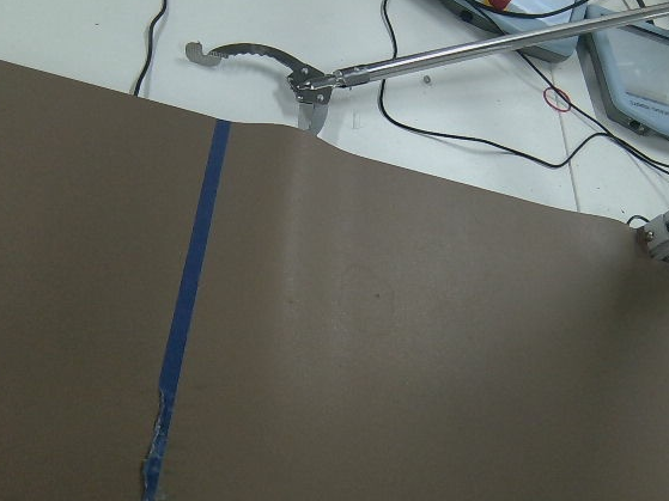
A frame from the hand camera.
**Question:** Measured from the camera, is pixel x=528, y=322 farther than pixel x=488, y=493?
**Answer:** yes

**Question:** Please tell me the depth of pixel x=564, y=474 as seen from the camera. (in cm) Just the number.
**Answer:** 34.8

**Question:** how much further back is pixel x=639, y=95 compared to pixel x=195, y=373
(in cm) Just the number.
**Answer:** 44.0

**Question:** From where the camera stands, is pixel x=597, y=231 or pixel x=375, y=334 closer?
**Answer:** pixel x=375, y=334

